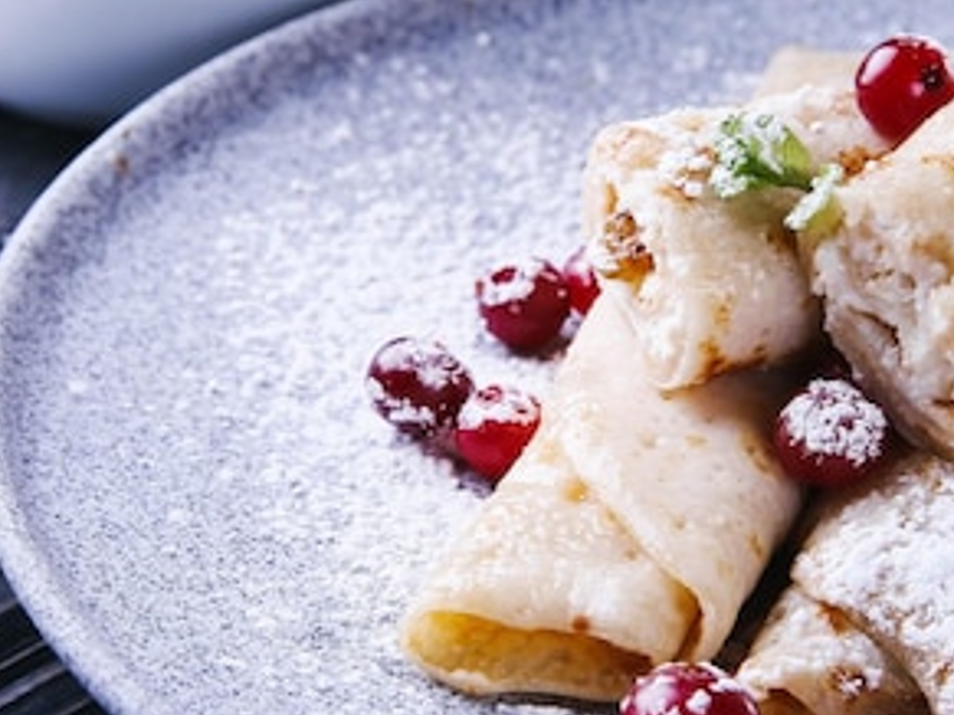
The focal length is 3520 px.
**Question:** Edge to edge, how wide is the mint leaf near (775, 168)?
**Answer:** around 1.2 cm

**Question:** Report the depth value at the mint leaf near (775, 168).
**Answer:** around 45.5 cm

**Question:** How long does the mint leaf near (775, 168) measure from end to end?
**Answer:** around 1.9 cm

